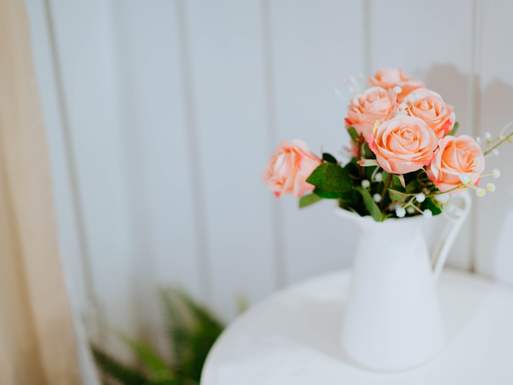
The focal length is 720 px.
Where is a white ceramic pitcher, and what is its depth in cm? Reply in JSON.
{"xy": [397, 290], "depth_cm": 82.5}
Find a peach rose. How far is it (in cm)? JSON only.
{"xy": [403, 144], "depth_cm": 73.2}
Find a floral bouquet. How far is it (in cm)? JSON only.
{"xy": [394, 154], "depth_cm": 73.6}
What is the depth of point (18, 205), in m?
1.03
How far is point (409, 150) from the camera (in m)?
0.73
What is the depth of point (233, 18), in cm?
118.5
